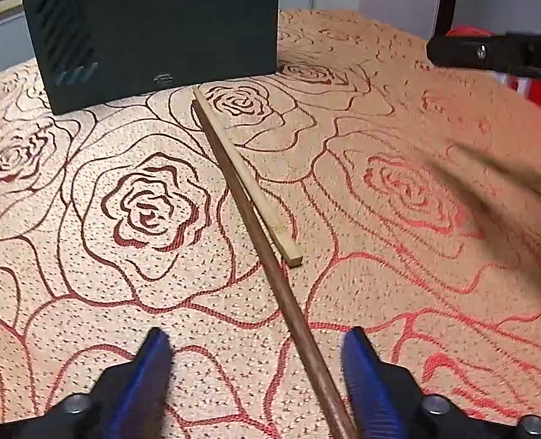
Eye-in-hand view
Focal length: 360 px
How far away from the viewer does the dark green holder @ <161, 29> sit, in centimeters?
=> approximately 25.2 cm
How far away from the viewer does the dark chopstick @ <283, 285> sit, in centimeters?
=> approximately 14.1 cm
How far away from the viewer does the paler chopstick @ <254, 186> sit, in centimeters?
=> approximately 18.7 cm
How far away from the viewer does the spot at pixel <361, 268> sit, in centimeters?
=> approximately 15.3 cm
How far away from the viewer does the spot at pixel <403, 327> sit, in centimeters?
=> approximately 13.1 cm
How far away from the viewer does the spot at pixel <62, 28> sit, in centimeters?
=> approximately 21.8 cm
